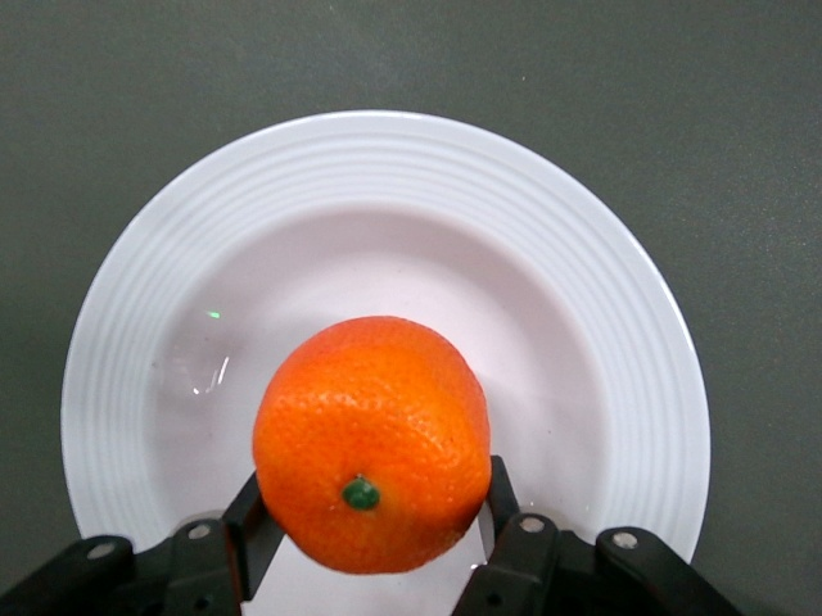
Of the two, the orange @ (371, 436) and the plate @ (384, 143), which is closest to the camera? orange
